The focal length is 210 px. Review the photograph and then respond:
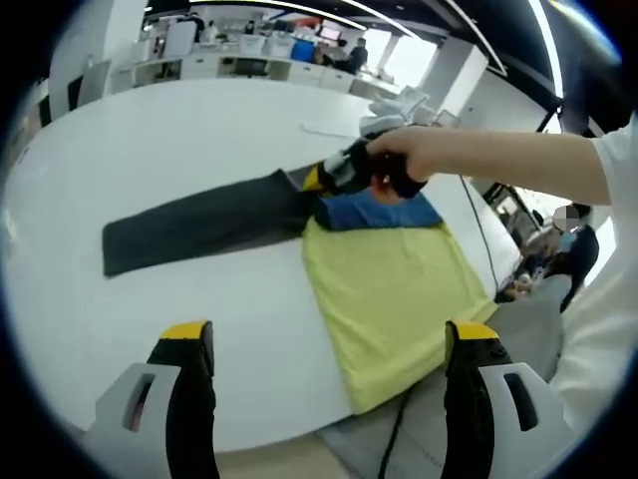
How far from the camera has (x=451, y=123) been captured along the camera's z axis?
294.1cm

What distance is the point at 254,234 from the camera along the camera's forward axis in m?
0.271

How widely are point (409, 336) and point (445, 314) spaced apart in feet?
0.301

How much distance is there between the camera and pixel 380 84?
2.581m

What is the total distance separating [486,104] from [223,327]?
5635 millimetres

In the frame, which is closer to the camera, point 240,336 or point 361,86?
point 240,336

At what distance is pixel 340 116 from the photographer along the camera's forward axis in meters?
0.693

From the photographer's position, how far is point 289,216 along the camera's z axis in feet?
1.009

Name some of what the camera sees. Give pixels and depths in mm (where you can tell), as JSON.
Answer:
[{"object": "garment", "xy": [384, 289], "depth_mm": 282}, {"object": "blue sleeve", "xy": [374, 212], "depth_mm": 381}, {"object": "dark sleeve", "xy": [194, 222], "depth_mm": 246}, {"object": "white bench", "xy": [150, 150]}]

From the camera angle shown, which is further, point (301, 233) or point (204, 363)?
point (301, 233)

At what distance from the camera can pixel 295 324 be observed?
21.6cm

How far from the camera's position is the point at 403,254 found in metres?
0.339

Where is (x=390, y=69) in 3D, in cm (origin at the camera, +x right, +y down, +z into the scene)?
(184.8, -486.5, 469.2)

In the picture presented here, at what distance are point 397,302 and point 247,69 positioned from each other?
3.440 meters

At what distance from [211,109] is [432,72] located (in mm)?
4792

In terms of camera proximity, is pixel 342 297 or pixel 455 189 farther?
pixel 455 189

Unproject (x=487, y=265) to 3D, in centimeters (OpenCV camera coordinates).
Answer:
(41.0, 8.3, 42.5)

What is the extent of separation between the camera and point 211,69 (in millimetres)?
1430
